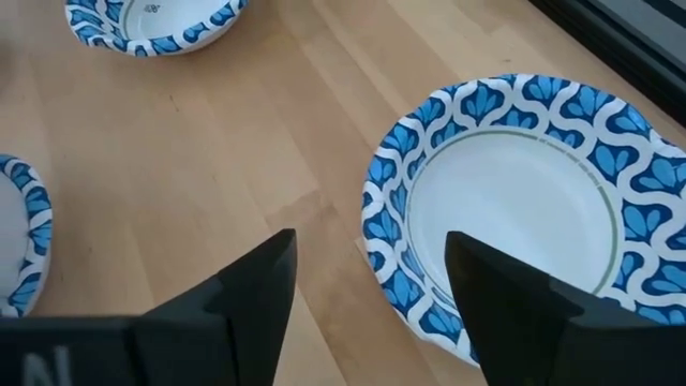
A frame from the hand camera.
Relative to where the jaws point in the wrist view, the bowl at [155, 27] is 3.6 in up.
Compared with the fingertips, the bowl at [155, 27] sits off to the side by 7.9 in left.
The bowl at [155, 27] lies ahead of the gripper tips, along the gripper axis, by 11.4 in.
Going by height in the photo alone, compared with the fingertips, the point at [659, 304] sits lower.
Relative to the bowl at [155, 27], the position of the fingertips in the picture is lower.
